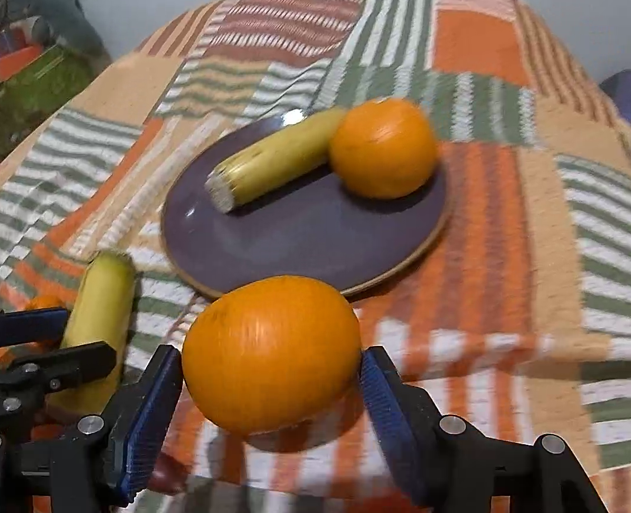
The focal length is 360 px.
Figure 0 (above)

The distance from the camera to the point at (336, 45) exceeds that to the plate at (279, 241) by seventeen centimetres.
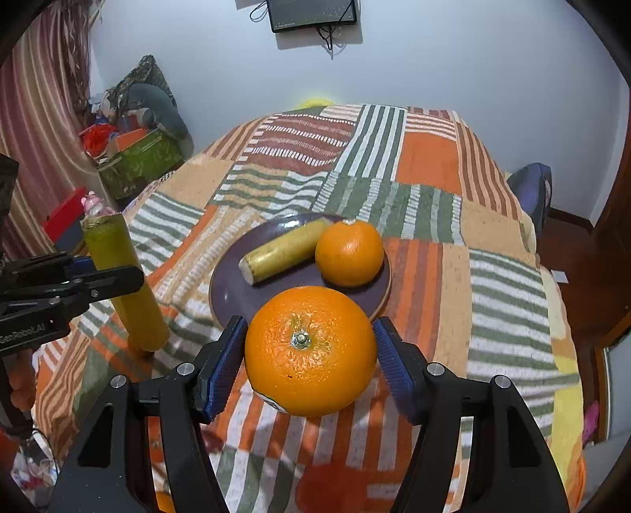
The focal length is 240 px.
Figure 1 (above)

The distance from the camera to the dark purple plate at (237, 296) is twenty-five centimetres.
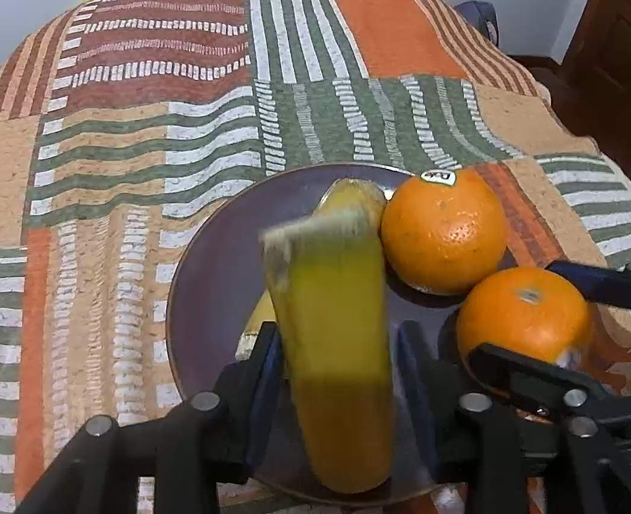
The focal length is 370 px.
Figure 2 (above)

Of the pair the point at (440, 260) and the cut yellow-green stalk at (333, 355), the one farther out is the point at (440, 260).
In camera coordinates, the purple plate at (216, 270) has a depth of nineteen centimetres.
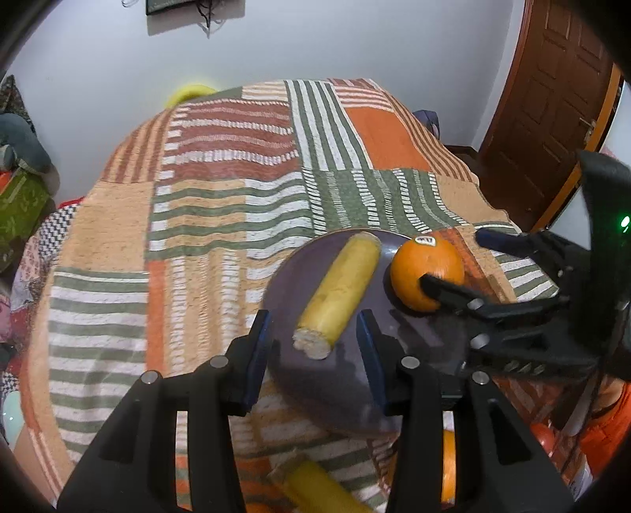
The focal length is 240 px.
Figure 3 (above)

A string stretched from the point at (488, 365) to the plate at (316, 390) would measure twelve centimetres.
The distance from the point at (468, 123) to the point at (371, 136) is one hundred eighty-one centimetres.
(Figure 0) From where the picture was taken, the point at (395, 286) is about eighteen centimetres away.
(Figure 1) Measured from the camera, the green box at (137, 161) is one hundred eight centimetres away.
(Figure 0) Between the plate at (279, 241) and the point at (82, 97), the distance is thirty-five centimetres.
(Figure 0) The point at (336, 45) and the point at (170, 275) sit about thirty-four centimetres from each other.
